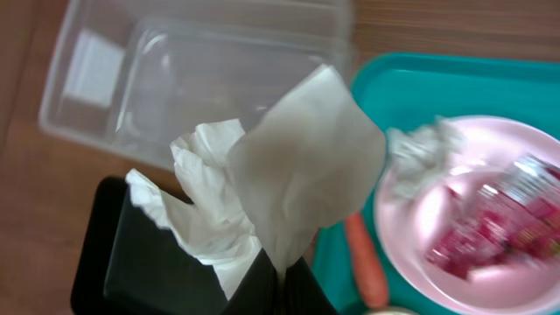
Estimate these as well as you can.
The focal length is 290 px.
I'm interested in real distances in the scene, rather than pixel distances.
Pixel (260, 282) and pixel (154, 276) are 37cm apart.
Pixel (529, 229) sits 23cm from the camera.
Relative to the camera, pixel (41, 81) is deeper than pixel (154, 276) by 9cm.
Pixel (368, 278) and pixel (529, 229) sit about 14cm from each other.
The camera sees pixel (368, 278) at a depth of 28cm.
